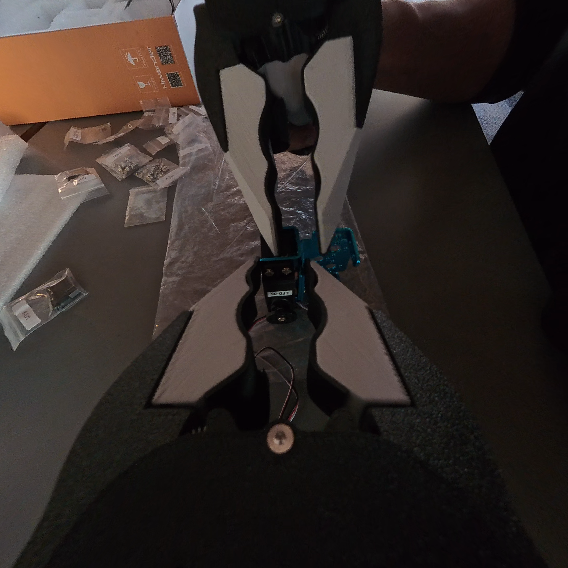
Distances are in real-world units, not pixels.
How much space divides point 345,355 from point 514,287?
192 mm

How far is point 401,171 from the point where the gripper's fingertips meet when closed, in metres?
0.190

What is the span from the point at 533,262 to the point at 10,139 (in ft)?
1.862

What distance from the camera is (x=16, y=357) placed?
178mm

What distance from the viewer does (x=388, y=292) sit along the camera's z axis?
7.35 inches

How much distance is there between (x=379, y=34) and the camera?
11.0cm

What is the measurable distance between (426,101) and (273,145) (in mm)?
283

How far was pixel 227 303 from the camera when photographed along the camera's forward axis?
97mm

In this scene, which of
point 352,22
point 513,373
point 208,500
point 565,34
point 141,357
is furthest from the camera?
point 565,34

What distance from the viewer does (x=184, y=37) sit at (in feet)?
0.959

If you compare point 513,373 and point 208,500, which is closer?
point 208,500

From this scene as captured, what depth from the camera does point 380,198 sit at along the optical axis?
0.235m

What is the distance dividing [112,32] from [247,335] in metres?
0.398

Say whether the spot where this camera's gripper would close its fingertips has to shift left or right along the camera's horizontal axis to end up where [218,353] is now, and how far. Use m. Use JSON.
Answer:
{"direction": "left", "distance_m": 0.021}

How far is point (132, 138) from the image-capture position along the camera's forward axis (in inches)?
12.22

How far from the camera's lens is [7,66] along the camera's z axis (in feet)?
0.939

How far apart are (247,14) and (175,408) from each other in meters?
0.172

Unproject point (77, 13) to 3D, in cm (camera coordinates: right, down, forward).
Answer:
(-30.7, -40.3, 35.5)

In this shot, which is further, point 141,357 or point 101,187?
point 101,187

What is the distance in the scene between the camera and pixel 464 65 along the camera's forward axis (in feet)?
0.789

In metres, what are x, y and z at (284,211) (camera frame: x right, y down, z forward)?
(0.000, -0.071, 0.233)

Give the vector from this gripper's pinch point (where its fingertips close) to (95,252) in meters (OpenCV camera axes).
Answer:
(-0.175, -0.015, 0.069)

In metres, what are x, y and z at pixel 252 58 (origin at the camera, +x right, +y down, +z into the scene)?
(-0.017, -0.121, 0.128)

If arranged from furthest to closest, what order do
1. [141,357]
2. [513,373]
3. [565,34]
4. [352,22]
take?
[565,34] > [513,373] > [352,22] > [141,357]

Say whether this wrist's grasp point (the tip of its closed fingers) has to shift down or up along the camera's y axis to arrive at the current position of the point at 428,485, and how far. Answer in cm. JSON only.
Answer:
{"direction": "down", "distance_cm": 5.2}

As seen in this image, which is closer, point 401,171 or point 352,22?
point 352,22

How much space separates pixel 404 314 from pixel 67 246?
1.005ft
